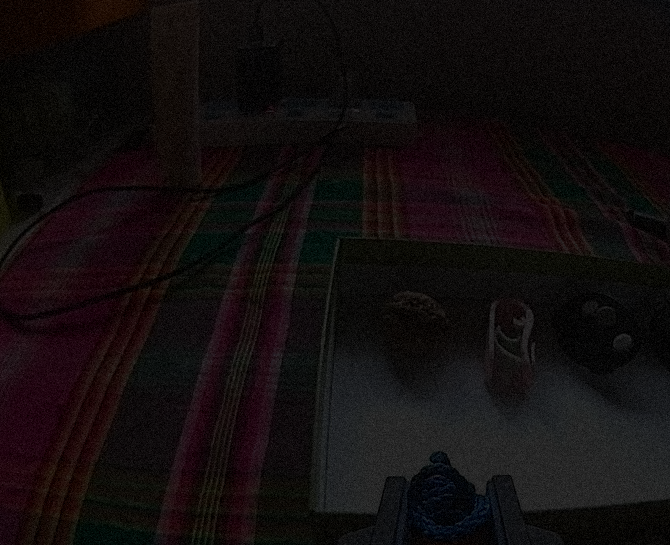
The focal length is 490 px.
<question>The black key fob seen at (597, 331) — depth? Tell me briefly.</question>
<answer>The camera is separated from the black key fob seen at (597, 331) by 208mm.</answer>
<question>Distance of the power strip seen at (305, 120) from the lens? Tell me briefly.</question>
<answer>Along the camera's viewing axis, the power strip seen at (305, 120) is 436mm out.</answer>
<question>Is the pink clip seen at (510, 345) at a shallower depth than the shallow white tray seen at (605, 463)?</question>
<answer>nope</answer>
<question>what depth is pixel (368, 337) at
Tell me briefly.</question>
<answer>From the viewpoint of this photo, pixel (368, 337) is 232mm away.</answer>
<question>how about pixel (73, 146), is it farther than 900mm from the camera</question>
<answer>nope</answer>
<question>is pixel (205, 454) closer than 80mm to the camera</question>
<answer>nope</answer>
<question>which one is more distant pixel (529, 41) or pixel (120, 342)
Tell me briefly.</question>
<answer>Between pixel (529, 41) and pixel (120, 342), the greater distance from the camera belongs to pixel (529, 41).</answer>
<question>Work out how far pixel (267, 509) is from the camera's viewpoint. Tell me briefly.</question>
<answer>Pixel (267, 509) appears at a camera distance of 162mm.</answer>
